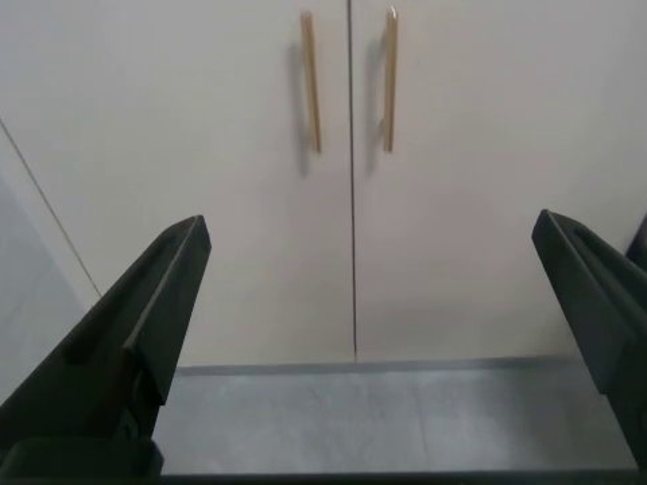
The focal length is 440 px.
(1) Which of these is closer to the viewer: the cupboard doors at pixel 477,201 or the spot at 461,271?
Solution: The cupboard doors at pixel 477,201
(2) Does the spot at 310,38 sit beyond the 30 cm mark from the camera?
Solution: Yes
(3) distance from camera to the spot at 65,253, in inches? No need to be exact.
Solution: About 24 in
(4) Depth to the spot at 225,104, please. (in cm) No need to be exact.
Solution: About 47 cm
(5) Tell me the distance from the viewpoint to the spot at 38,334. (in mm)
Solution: About 620 mm
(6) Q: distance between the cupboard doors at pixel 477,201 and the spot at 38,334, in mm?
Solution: About 624 mm
